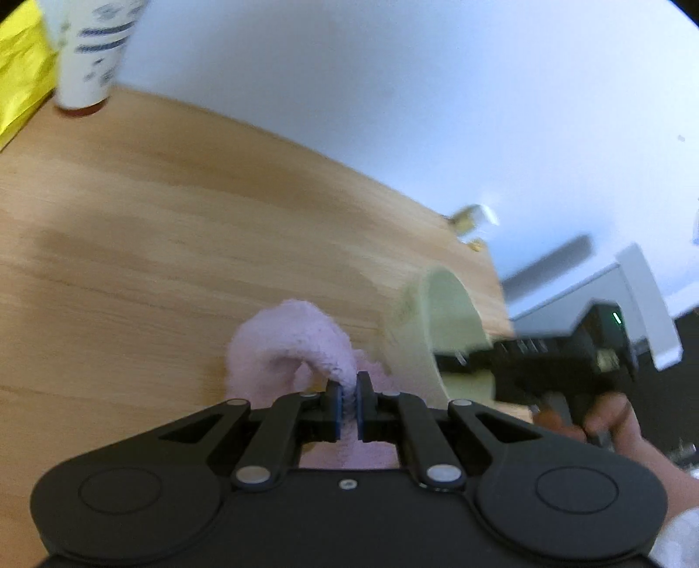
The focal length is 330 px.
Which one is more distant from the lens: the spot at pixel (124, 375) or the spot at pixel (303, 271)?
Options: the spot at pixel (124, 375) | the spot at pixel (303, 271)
the spot at pixel (303, 271)
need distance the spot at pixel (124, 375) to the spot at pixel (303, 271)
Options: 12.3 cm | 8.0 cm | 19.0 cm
19.0 cm
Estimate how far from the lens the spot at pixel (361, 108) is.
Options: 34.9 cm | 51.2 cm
34.9 cm
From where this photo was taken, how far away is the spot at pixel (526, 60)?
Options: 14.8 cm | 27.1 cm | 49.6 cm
27.1 cm
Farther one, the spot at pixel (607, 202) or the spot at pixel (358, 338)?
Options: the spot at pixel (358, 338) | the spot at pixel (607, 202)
the spot at pixel (607, 202)
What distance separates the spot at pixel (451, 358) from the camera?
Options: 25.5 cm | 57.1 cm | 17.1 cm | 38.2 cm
25.5 cm
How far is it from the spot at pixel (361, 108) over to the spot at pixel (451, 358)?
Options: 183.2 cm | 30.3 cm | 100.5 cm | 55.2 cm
30.3 cm
